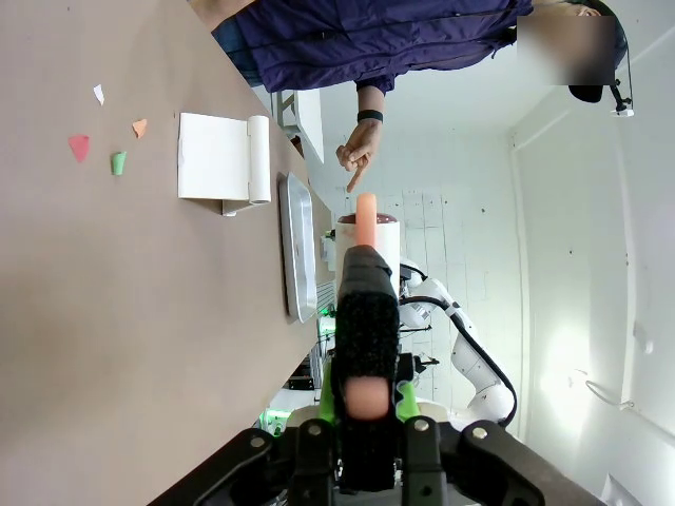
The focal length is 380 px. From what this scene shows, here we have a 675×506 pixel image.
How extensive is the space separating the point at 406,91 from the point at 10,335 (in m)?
3.480

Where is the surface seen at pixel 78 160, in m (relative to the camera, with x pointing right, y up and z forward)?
(-0.192, 0.073, 0.234)

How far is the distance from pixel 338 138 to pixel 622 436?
3890 mm

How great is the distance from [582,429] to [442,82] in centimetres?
311.6

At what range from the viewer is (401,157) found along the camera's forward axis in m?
3.995

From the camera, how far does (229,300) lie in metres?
0.531

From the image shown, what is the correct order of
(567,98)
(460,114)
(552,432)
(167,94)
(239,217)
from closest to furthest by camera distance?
1. (167,94)
2. (239,217)
3. (567,98)
4. (552,432)
5. (460,114)

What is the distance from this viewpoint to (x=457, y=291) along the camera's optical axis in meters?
3.842

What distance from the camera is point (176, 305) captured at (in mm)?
380

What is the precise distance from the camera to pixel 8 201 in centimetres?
16.7

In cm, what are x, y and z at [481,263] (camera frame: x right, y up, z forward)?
(151.0, -4.1, 380.8)

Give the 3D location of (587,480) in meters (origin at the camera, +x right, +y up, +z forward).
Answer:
(1.957, -1.723, 2.157)

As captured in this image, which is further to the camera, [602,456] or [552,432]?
[552,432]

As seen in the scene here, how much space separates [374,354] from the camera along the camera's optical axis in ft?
0.346

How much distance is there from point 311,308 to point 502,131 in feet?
11.606

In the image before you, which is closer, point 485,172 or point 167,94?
point 167,94

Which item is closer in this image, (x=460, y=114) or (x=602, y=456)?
(x=602, y=456)

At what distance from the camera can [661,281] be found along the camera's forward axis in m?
1.632

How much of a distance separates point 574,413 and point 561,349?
59.1cm

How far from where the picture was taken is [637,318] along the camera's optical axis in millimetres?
1850

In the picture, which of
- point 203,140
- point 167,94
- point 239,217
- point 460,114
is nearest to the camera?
point 167,94

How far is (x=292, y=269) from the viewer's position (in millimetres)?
843

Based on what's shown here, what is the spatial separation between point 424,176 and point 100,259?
3.953 meters
